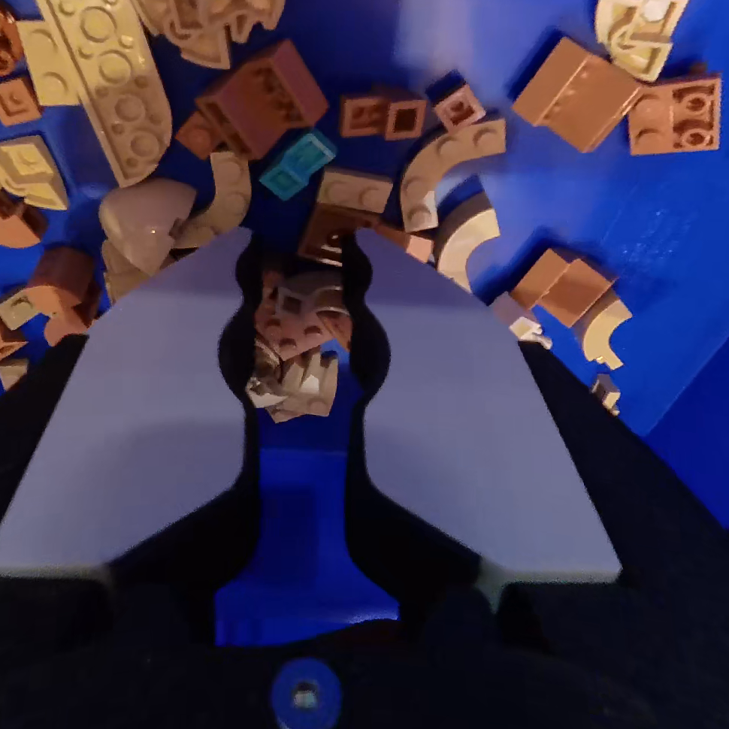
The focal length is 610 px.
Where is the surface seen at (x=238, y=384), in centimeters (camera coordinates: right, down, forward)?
(-2.3, 0.2, 10.4)

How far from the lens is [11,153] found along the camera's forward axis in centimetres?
11.6

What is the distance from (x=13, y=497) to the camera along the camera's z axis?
0.068 meters

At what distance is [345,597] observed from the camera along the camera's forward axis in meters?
0.178

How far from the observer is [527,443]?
83 mm

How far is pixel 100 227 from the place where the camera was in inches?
5.29

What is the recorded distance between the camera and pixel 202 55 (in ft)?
0.347

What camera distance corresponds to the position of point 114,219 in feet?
0.403

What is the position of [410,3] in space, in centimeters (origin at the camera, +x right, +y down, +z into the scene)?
(0.8, -6.9, 10.7)

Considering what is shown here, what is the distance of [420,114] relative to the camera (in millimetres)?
117

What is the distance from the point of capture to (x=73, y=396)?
0.081 metres

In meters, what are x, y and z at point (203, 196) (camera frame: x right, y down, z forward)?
(-0.038, -0.040, 0.131)
